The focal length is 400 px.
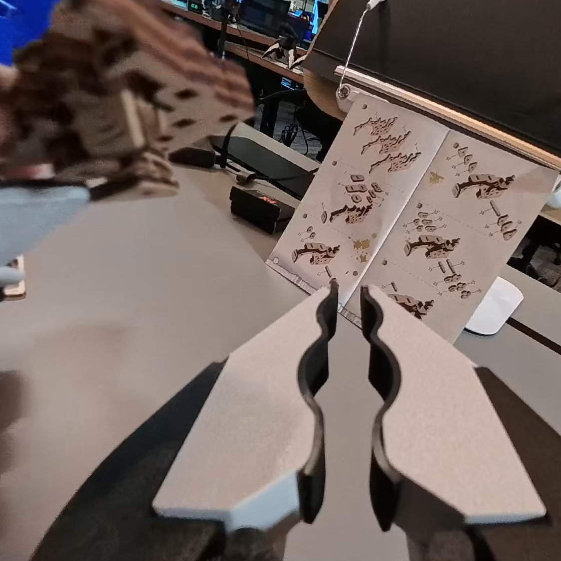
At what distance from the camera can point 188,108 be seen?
80mm

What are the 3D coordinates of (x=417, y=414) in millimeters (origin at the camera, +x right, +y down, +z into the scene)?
(28, 27, 75)

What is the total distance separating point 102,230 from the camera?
0.353m

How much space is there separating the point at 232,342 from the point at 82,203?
0.592 ft

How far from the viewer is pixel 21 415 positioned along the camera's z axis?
7.75 inches

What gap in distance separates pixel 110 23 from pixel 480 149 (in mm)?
284

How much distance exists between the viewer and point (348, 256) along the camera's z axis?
32.6 centimetres

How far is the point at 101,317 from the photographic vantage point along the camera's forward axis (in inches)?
10.36

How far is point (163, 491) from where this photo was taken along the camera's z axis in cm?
6.7

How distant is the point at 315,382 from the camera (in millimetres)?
104

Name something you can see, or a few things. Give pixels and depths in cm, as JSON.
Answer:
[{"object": "grey worktop", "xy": [163, 310], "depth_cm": 28.1}, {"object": "instruction sheet", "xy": [412, 217], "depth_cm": 30.3}]

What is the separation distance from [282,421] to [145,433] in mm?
26

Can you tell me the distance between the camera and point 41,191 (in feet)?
0.302

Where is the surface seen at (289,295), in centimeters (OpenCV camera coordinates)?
(1.1, 1.4, 32.8)

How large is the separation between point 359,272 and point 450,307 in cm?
7.8
